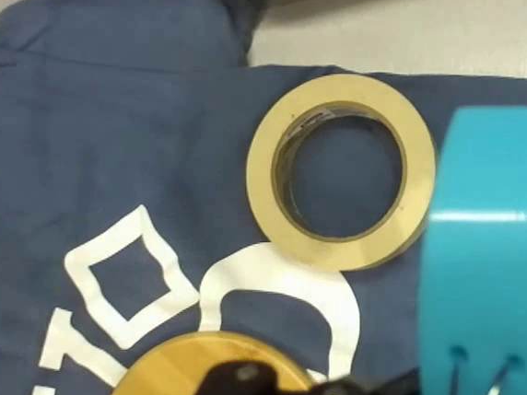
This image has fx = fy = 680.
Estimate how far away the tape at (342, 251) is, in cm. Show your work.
Physical span ≈ 11.1 cm
Opposite edges: (335, 272), (345, 74)
Span in the image = √((345 - 335)² + (272 - 74)²) = 198 px
Depth = focal length × physical span / span in the image = 680 × 11.1 / 198 = 38.1 cm
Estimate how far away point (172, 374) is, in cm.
40.6
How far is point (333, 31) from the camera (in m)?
0.41
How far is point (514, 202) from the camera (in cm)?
11.6
